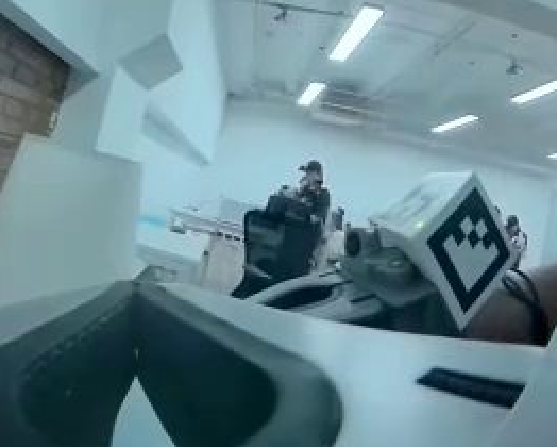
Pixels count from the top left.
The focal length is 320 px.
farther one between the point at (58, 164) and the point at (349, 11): The point at (349, 11).
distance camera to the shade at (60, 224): 215 mm.
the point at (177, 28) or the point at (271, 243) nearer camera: The point at (177, 28).
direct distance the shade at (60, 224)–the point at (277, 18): 3645 mm.
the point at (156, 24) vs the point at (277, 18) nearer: The point at (156, 24).
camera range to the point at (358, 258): 251 mm.
